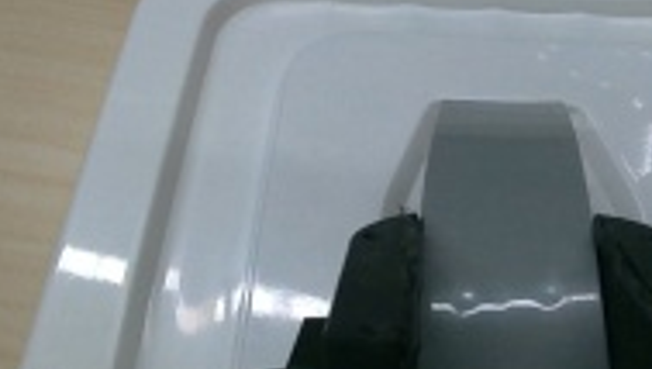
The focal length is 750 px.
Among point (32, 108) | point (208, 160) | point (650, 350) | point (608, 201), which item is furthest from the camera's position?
point (32, 108)

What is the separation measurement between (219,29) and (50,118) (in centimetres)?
5.5

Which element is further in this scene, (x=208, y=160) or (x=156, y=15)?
(x=156, y=15)

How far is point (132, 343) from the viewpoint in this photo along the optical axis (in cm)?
18.2

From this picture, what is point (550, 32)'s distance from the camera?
217 millimetres

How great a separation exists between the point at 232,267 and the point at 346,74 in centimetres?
6.7

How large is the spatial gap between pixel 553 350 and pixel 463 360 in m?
0.01

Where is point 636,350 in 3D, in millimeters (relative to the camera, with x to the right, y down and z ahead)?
(33, 18, 76)

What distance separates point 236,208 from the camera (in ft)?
0.66

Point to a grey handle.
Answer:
(505,174)

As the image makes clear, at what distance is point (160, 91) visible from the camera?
0.22 m

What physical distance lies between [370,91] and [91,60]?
0.09 m

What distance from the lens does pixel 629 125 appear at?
0.652 feet

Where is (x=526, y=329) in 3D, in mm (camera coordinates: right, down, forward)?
(24, 17, 86)

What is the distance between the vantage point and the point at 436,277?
0.09 m

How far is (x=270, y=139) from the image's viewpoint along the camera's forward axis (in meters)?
0.21

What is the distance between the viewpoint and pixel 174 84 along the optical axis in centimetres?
21.9

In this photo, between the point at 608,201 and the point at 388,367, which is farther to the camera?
the point at 608,201
